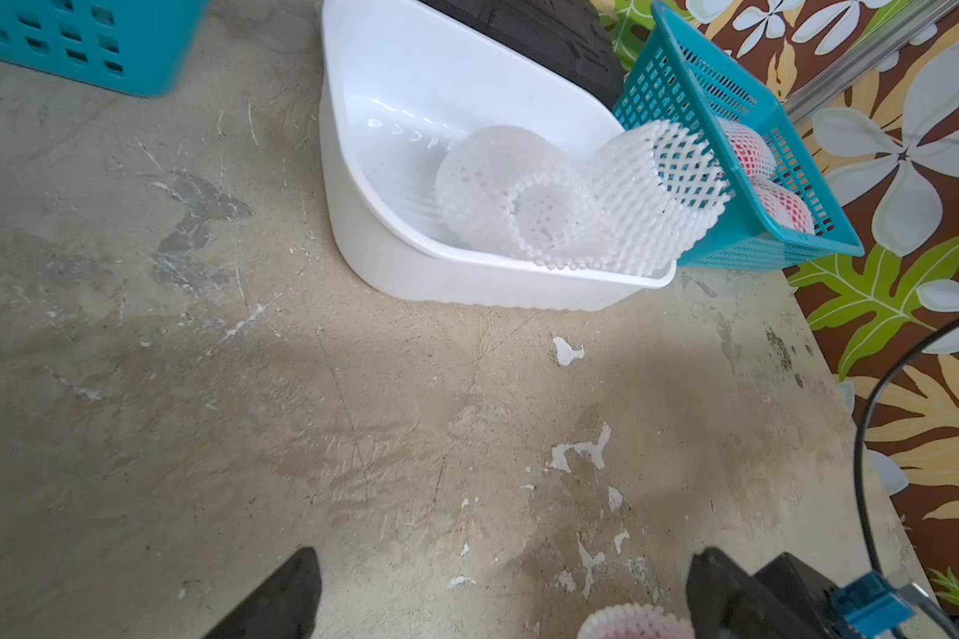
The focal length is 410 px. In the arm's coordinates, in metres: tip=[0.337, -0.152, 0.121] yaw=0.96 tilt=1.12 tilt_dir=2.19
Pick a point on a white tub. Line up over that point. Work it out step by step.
White tub: at (420, 79)
Spot straight below the gripper: (363, 587)
Error right in the image ≈ -0.024 m (as if seen from straight overhead; perspective puts the point's pixel right of the landing spot)
Error up in the image ≈ 0.269 m
Image right, in the arm's axes = (cos(yaw), sin(yaw)) = (cos(0.96), sin(0.96)) = (0.574, 0.819)
Image up, in the arm's axes = (-sin(yaw), cos(yaw)) = (-0.819, 0.574)
Move = error right × image right + error up × image up = -0.024 × (0.574, 0.819) + 0.269 × (-0.819, 0.574) = (-0.234, 0.135) m
New position = tip + move = (0.337, -0.152) + (-0.234, 0.135) = (0.103, -0.017) m
Length of the move = √((-0.234)² + 0.135²) = 0.270 m
Lined up before moving (within 0.02 m)? 0.270 ≥ 0.02, so no
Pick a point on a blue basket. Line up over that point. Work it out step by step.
Blue basket: at (689, 85)
Spot straight below the gripper: (363, 587)
Error right in the image ≈ 0.195 m
Error up in the image ≈ 0.371 m
Image right, in the arm's axes = (cos(yaw), sin(yaw)) = (cos(0.96), sin(0.96)) = (0.574, 0.819)
Image up, in the arm's axes = (-sin(yaw), cos(yaw)) = (-0.819, 0.574)
Move = error right × image right + error up × image up = 0.195 × (0.574, 0.819) + 0.371 × (-0.819, 0.574) = (-0.192, 0.373) m
New position = tip + move = (0.337, -0.152) + (-0.192, 0.373) = (0.145, 0.221) m
Length of the move = √((-0.192)² + 0.373²) = 0.420 m
Lined up before moving (within 0.02 m)? 0.420 ≥ 0.02, so no
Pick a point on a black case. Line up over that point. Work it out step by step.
Black case: at (534, 13)
Spot straight below the gripper: (363, 587)
Error right in the image ≈ 0.044 m
Error up in the image ≈ 0.361 m
Image right, in the arm's axes = (cos(yaw), sin(yaw)) = (cos(0.96), sin(0.96)) = (0.574, 0.819)
Image up, in the arm's axes = (-sin(yaw), cos(yaw)) = (-0.819, 0.574)
Move = error right × image right + error up × image up = 0.044 × (0.574, 0.819) + 0.361 × (-0.819, 0.574) = (-0.270, 0.243) m
New position = tip + move = (0.337, -0.152) + (-0.270, 0.243) = (0.067, 0.091) m
Length of the move = √((-0.270)² + 0.243²) = 0.363 m
Lined up before moving (within 0.02 m)? 0.363 ≥ 0.02, so no
